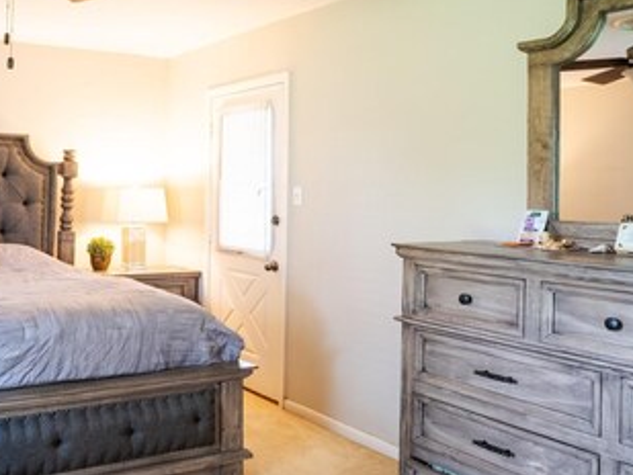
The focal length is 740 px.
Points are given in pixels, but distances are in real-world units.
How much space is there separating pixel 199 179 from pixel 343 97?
1.60 metres

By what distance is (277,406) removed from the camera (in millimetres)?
4536

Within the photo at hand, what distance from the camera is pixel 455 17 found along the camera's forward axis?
3504 millimetres

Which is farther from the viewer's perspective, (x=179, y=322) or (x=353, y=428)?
(x=353, y=428)

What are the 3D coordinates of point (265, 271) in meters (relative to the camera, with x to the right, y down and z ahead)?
(-0.34, 0.22, 4.68)

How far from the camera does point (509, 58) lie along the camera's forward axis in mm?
3289

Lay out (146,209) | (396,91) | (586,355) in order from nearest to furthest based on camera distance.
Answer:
1. (586,355)
2. (396,91)
3. (146,209)

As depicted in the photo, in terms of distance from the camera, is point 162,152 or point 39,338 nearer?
point 39,338

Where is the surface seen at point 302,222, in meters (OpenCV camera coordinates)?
(-0.10, -0.09, 4.38)

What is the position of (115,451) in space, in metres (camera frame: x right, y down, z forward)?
(-0.79, 0.85, 2.79)

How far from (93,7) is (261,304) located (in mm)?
2064

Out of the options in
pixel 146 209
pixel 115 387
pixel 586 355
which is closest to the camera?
pixel 586 355

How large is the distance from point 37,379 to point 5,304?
35cm

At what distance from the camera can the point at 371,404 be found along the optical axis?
386cm

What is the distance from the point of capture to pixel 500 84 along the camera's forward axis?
130 inches

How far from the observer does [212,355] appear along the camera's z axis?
308cm

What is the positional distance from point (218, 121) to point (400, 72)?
172cm

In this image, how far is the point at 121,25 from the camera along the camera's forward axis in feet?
15.1

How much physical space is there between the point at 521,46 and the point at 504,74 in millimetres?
161

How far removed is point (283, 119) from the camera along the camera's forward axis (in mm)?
4478

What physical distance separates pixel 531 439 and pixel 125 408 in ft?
4.85

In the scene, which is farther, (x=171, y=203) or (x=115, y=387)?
(x=171, y=203)

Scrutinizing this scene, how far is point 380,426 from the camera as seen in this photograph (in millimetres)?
3807
